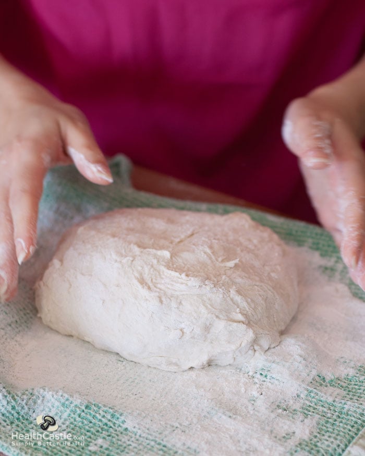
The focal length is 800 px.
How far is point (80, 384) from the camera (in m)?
0.550
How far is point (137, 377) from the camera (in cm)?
56.0
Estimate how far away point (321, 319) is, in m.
0.611
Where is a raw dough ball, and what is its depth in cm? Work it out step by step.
Pixel: (171, 287)
Edge pixels: (38, 283), (296, 292)
Apparent size = sqrt((296 - 38)^2 + (292 - 283)^2) = 258 px
Real size ≈ 19.0 cm
Distance from the camera = focal length * real size / apparent size = 800 * 19.0 / 258 = 58.9 cm
